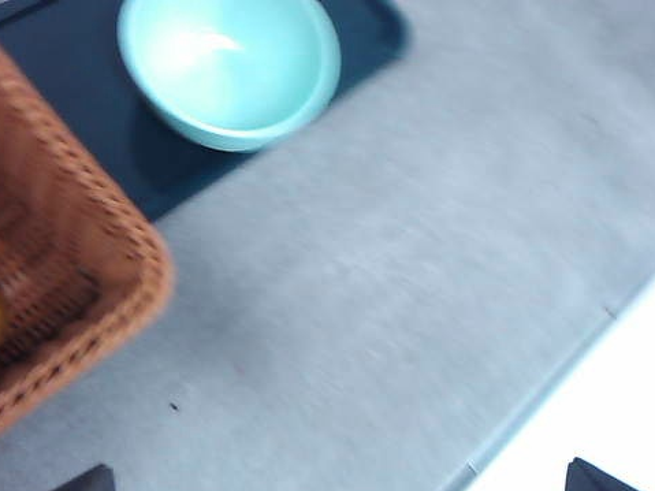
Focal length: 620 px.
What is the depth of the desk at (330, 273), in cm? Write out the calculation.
Real size ≈ 24.5 cm
Opposite edges: (229, 176), (494, 431)
Size in the image = √((494 - 229)² + (431 - 176)²) = 368 px
Distance from the camera = focal length × real size / size in the image = 620 × 24.5 / 368 = 41.3 cm
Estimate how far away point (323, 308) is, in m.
0.40
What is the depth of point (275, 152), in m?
0.42
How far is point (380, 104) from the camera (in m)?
0.45
